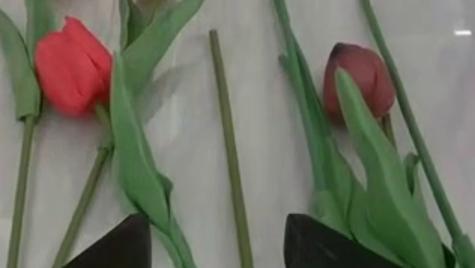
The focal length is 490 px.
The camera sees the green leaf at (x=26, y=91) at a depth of 248 mm.
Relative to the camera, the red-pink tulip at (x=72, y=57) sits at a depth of 233 mm.
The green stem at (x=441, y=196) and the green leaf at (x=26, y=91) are 203 mm apart.
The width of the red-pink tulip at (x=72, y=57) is 37 mm.
